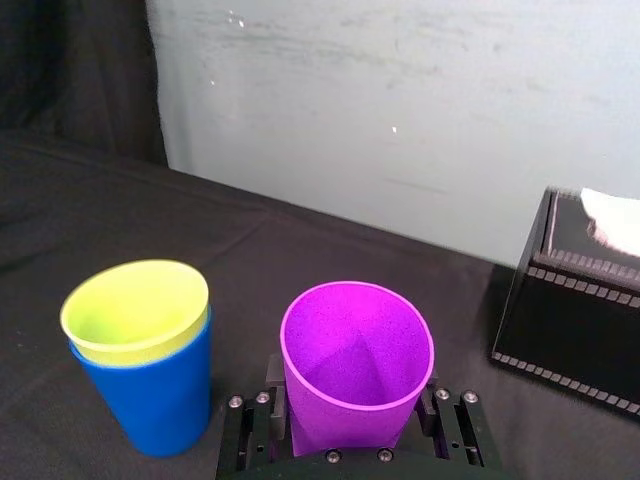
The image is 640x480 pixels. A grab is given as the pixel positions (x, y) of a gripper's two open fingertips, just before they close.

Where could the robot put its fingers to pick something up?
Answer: [[53, 373], [231, 318]]

